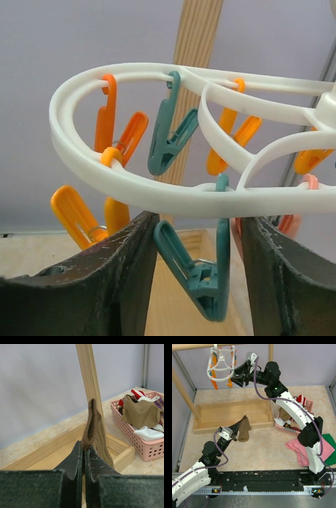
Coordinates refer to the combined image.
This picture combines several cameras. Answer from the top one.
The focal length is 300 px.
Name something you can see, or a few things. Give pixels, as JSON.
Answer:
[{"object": "white hanger", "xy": [191, 199]}]

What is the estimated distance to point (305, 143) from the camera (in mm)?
143

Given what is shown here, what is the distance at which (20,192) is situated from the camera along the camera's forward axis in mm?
692

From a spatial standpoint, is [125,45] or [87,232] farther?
[125,45]

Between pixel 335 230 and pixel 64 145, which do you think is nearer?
pixel 64 145

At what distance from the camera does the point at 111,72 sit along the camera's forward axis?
0.183m

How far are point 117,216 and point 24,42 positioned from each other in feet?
1.607

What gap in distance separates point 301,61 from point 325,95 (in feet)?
1.545

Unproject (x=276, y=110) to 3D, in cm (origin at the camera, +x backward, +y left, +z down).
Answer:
(-17.2, -6.4, -3.4)

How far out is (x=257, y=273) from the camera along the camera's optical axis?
0.335 feet

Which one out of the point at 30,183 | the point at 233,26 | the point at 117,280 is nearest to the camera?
the point at 117,280

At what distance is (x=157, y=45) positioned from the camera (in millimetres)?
530

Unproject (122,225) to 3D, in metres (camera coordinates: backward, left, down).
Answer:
(-0.134, 0.019, 0.025)

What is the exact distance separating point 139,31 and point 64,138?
0.447m

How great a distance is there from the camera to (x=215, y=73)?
0.201 m

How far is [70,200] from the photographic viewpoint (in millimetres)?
140

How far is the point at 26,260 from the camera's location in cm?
63.3

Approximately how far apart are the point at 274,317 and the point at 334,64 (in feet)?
1.967
